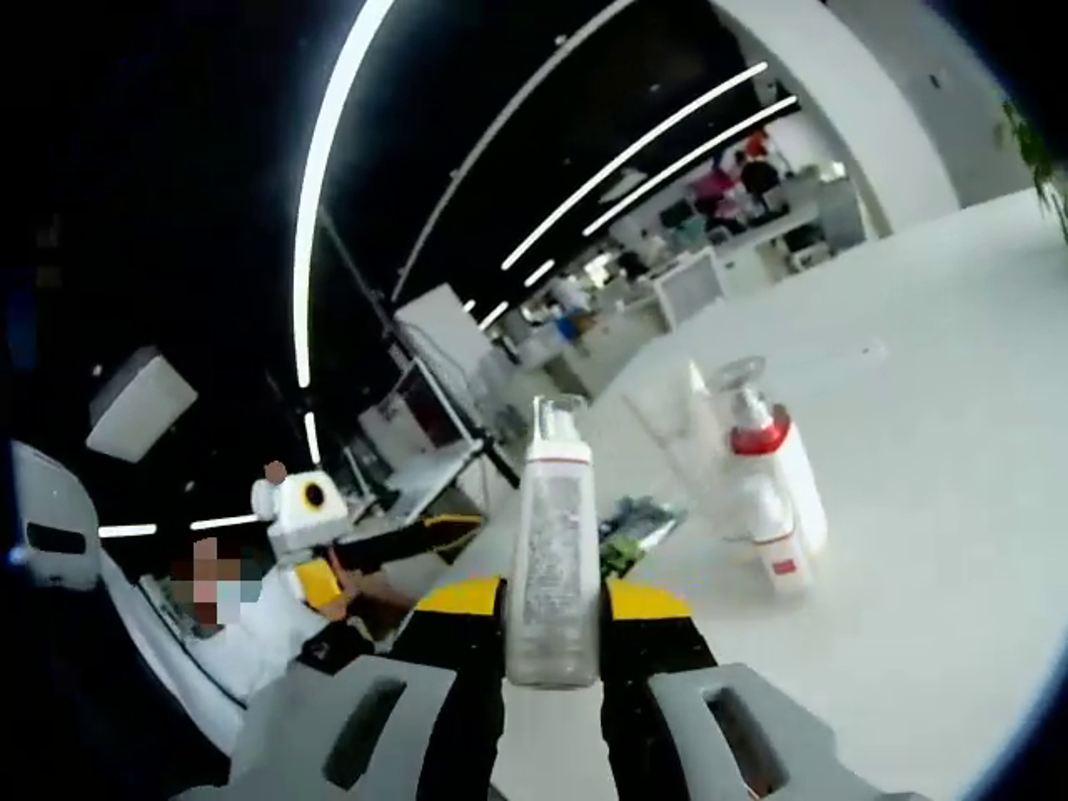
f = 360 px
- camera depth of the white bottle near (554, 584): 0.095 m
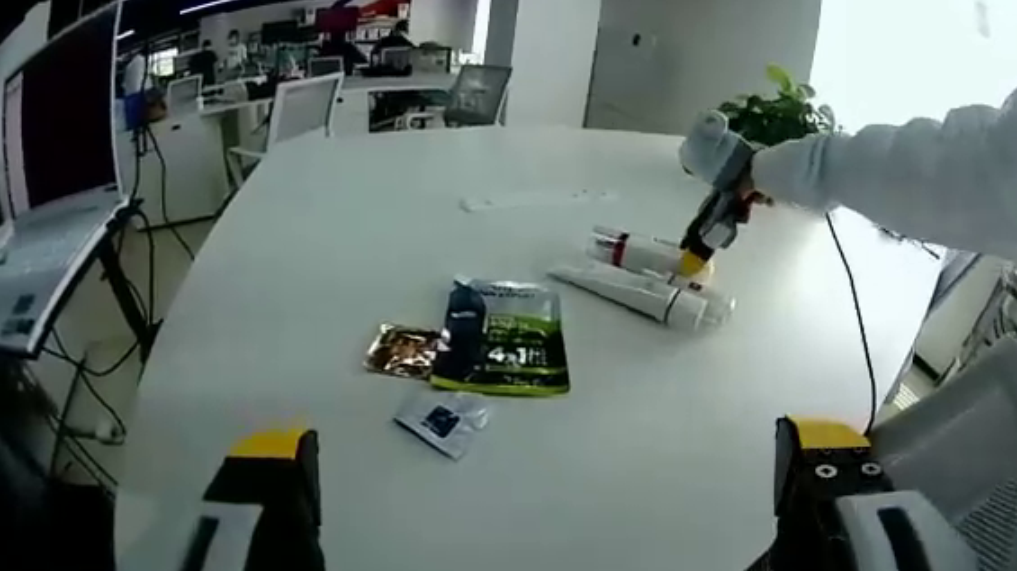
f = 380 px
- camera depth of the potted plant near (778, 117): 0.877 m
